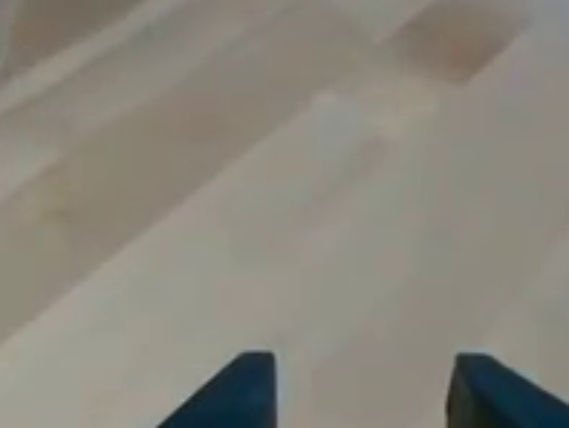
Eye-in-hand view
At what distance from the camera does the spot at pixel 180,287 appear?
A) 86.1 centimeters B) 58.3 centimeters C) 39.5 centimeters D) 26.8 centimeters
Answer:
C)
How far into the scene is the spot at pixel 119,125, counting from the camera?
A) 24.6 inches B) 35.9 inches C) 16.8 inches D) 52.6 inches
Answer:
C)
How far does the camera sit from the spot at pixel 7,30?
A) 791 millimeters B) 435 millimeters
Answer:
B)
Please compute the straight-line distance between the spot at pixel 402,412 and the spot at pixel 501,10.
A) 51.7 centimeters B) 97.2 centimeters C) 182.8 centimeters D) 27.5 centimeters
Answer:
D)
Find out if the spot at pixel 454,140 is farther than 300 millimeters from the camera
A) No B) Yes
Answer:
B)
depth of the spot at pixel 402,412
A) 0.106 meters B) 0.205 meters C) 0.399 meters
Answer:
C)
